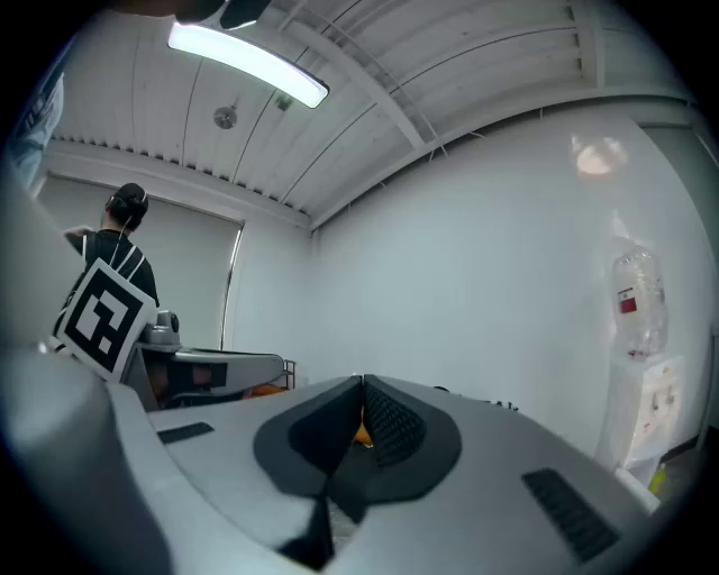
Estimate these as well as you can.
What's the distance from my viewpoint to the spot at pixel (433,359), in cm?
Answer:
114.7 cm.
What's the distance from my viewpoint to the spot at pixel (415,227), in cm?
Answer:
148.5 cm.
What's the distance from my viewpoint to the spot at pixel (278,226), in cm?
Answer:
227.6 cm.
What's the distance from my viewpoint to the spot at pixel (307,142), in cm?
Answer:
140.6 cm.
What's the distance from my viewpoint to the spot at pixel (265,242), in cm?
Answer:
211.3 cm.
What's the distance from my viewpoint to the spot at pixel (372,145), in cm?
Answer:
149.6 cm.
